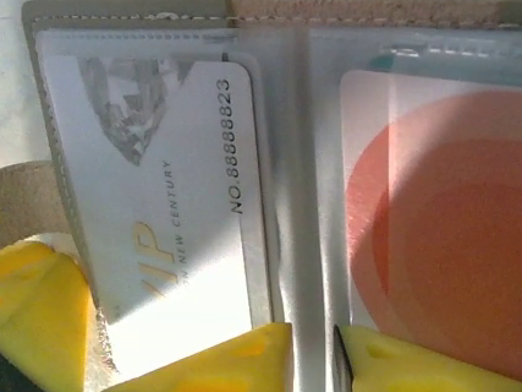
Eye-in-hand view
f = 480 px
[request] To push the grey holder seen at [127, 14] off the nearer of the photo's left and right edges, which side of it do I poke, left or right?
a. left
b. right
[reply] b
[request] Pulled directly away from the camera, would the pink card seen at [512, 238] lead the way ahead of the white card seen at [168, 190]?
a. no
b. yes
[reply] a
[request] If the white card seen at [168, 190] were moved to exactly where the pink card seen at [512, 238] is, would it look bigger in the photo?
a. yes
b. no
[reply] a
[request] Would a person facing the camera need to reach to their left to get the pink card seen at [512, 238]?
a. no
b. yes
[reply] b
[request] Which half of the picture would contain the white card seen at [168, 190], right or left, after a flip that keeps the top and bottom edges where they are?
a. left
b. right
[reply] b
[request] Splitting the image with a vertical line between the white card seen at [168, 190] and the pink card seen at [512, 238], is the pink card seen at [512, 238] in the left or right part?
a. left
b. right
[reply] b
